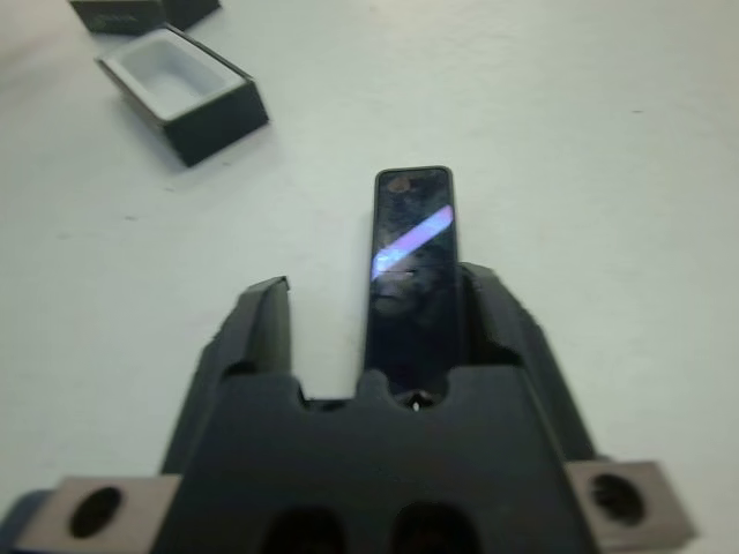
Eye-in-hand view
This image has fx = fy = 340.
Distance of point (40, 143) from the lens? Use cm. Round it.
Approximately 19 centimetres.

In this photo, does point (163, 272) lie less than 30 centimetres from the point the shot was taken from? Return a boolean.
True

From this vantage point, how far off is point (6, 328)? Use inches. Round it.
Approximately 5 inches.

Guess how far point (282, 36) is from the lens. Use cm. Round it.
Approximately 21 centimetres.

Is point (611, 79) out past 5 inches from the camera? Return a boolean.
True

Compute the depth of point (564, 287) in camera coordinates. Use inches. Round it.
Approximately 4 inches.

